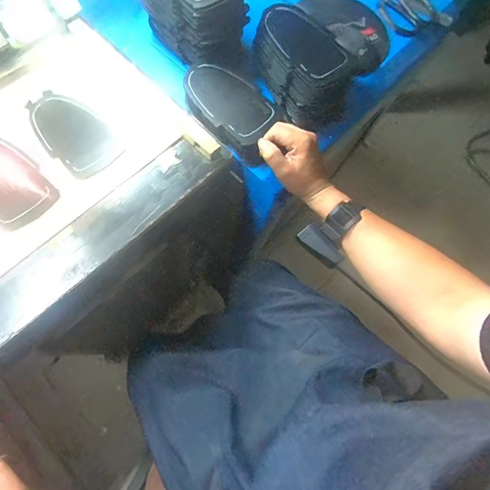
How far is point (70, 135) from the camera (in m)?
0.49
